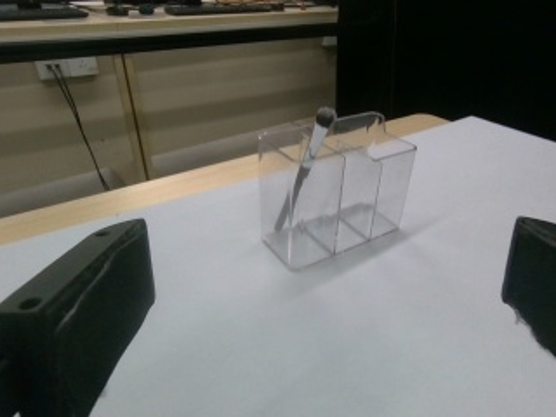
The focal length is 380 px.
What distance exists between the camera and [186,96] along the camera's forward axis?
59.81 inches

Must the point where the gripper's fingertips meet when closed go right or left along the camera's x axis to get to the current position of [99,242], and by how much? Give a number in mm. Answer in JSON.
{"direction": "left", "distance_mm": 49}

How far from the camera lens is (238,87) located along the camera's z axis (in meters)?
1.646

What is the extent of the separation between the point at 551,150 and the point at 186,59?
4.211 ft

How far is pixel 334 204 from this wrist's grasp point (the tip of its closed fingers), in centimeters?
18.7

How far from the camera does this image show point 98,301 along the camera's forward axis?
69mm

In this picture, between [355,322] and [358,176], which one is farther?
[358,176]

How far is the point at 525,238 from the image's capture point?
0.083 m

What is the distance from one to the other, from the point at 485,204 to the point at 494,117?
907 mm

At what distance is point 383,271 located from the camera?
315mm

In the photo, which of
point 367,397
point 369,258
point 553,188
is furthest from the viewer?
point 553,188

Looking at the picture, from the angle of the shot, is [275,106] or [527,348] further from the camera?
[275,106]

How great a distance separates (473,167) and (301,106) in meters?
1.499

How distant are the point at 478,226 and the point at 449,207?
0.128ft

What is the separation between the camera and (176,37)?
1.015 metres

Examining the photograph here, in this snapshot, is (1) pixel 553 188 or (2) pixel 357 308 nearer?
(2) pixel 357 308

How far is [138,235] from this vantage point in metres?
0.083

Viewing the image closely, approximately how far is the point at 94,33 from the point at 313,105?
110.8cm

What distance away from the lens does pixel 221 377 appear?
0.232 meters

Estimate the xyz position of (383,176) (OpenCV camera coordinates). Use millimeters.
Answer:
(88, -27, 313)

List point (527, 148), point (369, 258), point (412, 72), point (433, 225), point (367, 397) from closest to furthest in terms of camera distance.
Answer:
1. point (367, 397)
2. point (369, 258)
3. point (433, 225)
4. point (527, 148)
5. point (412, 72)

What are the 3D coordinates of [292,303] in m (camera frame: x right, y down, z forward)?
(0.011, 0.072, 0.285)

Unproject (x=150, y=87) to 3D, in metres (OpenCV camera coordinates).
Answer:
(-0.476, -0.451, 1.419)

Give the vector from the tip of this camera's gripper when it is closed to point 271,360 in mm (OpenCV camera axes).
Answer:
(-17, 90, 129)

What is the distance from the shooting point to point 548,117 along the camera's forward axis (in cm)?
99.9

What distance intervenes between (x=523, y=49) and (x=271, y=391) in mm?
1173

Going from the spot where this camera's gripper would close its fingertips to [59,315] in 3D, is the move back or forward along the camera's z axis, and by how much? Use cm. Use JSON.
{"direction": "back", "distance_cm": 5.3}
